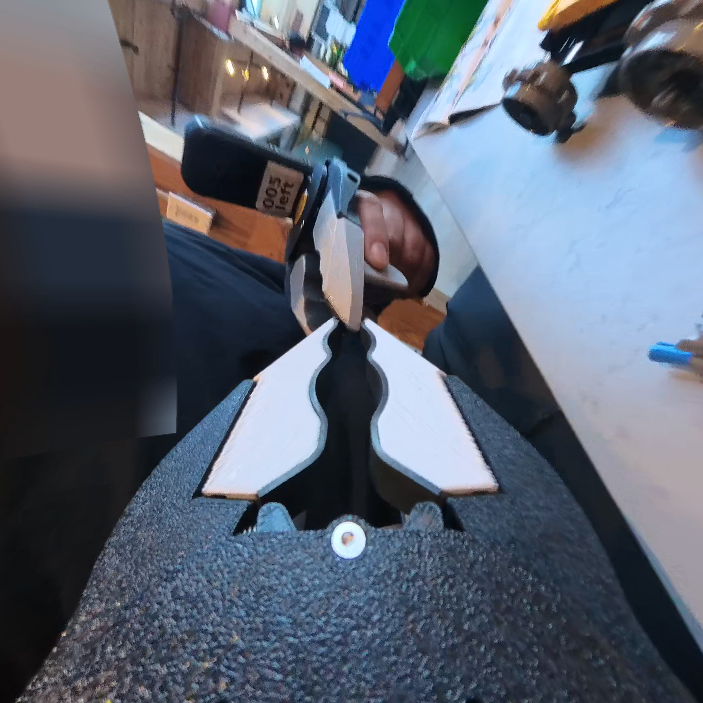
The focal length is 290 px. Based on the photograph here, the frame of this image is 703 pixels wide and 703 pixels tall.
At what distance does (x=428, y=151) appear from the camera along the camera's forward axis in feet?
1.222

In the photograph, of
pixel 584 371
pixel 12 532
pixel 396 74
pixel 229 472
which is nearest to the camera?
pixel 229 472

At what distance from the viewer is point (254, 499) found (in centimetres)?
6.2

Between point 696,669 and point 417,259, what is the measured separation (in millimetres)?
217

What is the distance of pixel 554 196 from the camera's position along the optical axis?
0.443ft

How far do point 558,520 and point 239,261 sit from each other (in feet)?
1.145

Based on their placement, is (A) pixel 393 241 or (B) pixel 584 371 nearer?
(B) pixel 584 371

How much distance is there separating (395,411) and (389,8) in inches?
36.76

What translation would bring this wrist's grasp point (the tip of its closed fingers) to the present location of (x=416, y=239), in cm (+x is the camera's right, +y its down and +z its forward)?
(4.9, -6.8, 6.5)

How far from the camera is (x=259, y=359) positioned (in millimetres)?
260

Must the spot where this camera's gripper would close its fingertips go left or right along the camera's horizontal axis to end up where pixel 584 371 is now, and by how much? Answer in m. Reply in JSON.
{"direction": "right", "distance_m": 0.072}

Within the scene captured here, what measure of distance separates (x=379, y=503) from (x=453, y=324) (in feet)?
0.637

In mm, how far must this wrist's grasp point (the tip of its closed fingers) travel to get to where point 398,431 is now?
85

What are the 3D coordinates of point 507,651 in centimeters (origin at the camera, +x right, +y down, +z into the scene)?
(2.1, 4.1, 4.0)

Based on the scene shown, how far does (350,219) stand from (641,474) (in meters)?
0.151

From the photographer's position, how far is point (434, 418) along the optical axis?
8.2cm

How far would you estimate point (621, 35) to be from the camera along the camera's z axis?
105 millimetres

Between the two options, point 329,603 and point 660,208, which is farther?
point 660,208

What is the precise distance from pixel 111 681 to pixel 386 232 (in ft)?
0.631

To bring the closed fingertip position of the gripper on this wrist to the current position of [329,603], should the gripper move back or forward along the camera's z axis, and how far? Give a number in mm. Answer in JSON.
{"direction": "back", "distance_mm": 109}

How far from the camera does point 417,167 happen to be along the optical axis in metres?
3.402

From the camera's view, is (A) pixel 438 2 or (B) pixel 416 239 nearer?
(B) pixel 416 239

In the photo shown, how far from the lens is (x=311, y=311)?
0.165m

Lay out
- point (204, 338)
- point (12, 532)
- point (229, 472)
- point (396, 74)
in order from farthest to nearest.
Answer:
1. point (396, 74)
2. point (204, 338)
3. point (12, 532)
4. point (229, 472)

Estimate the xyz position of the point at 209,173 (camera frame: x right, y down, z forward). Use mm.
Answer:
(-95, -119, 198)

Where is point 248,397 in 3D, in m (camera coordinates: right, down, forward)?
(-0.031, 0.014, 0.088)

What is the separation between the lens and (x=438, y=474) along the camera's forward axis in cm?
6.7
